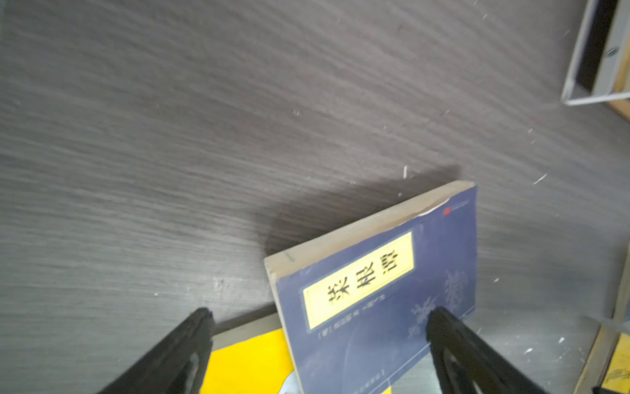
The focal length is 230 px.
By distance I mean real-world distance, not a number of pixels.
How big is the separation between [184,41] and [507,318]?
0.402 meters

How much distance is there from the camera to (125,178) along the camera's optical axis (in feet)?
0.431

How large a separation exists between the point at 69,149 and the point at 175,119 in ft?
0.170

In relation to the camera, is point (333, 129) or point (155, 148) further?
point (333, 129)

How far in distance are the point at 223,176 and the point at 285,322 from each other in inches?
3.61

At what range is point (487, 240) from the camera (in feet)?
0.789

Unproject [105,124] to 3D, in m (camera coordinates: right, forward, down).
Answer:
(-0.112, 0.124, -0.036)

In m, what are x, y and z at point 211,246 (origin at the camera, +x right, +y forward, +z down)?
(-0.067, 0.152, 0.030)

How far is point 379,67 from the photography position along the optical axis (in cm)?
17.0

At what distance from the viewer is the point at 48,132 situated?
118 millimetres

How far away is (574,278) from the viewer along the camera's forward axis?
1.020ft

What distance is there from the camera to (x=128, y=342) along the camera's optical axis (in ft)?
0.478

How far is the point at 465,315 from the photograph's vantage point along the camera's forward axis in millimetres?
226

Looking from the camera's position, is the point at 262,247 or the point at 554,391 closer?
the point at 262,247

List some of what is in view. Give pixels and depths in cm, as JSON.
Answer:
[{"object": "navy book", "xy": [373, 279], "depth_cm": 16.5}]

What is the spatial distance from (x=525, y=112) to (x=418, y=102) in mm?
139

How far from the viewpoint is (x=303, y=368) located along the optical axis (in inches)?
5.96

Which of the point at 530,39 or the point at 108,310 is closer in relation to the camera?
the point at 108,310
